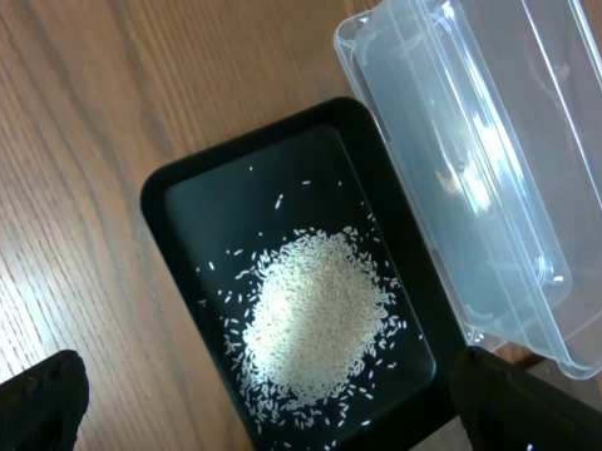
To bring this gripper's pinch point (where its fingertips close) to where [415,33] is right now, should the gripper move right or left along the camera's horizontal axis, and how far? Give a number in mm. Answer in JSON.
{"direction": "right", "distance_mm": 86}

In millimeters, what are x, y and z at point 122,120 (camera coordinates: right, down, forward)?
(-129, -76, 284)

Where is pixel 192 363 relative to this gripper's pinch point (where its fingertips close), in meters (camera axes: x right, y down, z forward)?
(-0.072, 0.070, 0.203)

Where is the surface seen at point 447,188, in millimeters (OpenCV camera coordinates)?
(112, -29, 325)

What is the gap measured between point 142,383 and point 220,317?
0.073 metres

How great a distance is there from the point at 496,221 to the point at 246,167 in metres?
0.185

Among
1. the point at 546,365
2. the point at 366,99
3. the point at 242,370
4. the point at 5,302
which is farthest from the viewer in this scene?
the point at 546,365

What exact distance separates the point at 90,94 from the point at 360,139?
206 millimetres

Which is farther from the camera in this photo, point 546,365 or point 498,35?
point 546,365

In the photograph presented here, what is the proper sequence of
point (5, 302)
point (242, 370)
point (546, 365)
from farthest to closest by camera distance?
1. point (546, 365)
2. point (242, 370)
3. point (5, 302)

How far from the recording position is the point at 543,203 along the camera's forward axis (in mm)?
403

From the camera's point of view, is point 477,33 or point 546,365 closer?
point 477,33

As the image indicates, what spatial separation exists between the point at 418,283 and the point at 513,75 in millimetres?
196

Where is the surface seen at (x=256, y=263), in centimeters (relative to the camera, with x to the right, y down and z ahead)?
(-3.5, 3.0, 31.7)

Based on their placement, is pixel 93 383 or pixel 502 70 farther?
pixel 502 70

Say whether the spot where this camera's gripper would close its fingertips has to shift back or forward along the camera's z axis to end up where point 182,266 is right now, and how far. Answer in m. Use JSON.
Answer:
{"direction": "forward", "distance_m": 0.203}

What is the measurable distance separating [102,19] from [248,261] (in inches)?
8.16

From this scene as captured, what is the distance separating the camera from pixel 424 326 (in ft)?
1.202

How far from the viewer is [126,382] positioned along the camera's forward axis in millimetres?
281

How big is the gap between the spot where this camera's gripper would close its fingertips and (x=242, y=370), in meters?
0.233

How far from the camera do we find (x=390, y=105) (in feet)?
1.114

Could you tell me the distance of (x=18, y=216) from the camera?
260 millimetres

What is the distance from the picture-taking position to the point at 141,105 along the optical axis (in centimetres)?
28.9

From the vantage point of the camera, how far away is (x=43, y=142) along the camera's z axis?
0.266 meters

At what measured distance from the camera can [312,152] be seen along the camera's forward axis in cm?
33.8

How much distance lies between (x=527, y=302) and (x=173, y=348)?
0.260 metres

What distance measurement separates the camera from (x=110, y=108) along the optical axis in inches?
11.10
